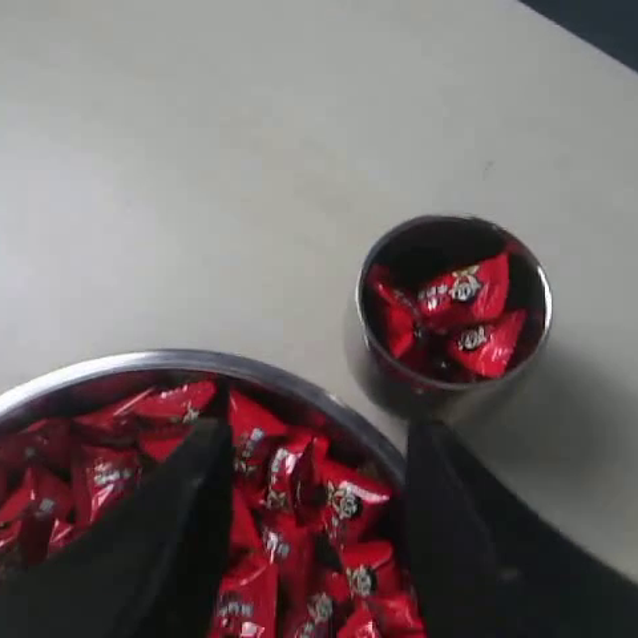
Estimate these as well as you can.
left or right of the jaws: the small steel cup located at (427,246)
right
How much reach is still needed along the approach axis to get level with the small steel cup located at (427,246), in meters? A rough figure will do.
0.14
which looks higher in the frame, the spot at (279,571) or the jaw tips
the jaw tips
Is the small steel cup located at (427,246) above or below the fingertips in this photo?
above
